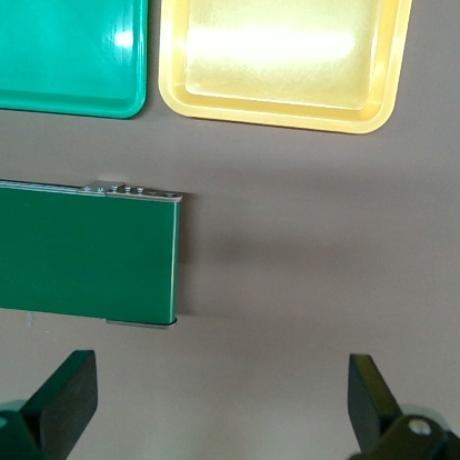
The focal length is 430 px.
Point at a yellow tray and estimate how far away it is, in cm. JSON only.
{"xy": [282, 30], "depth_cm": 48.9}
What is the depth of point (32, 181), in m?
0.55
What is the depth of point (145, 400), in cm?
61.8
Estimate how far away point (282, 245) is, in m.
0.55
